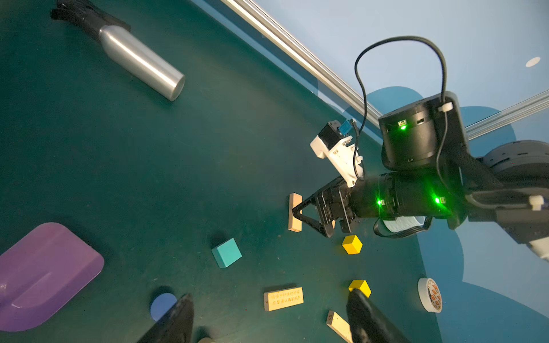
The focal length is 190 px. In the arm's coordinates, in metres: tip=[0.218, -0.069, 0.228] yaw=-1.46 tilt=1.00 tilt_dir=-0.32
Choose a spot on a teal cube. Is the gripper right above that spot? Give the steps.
Teal cube: at (226, 253)
Where the gripper would land: (179, 288)
Offset right in the image ≈ 0.050 m
Offset up in the image ≈ 0.042 m
Image right, in the arm's axes = (cos(yaw), sin(yaw)) = (cos(-1.46), sin(-1.46)) = (0.111, -0.994)
Image up, in the arm's axes = (-sin(yaw), cos(yaw)) = (0.994, 0.111)
Move = offset right × image right + offset up × image up = 0.050 × (0.111, -0.994) + 0.042 × (0.994, 0.111) = (0.047, -0.045) m
New position = tip + move = (0.218, -0.069) + (0.047, -0.045) = (0.265, -0.114) m
Distance to move = √(0.047² + (-0.045)²) = 0.065 m
Lined up (within 0.02 m)? 0.065 ≥ 0.02, so no
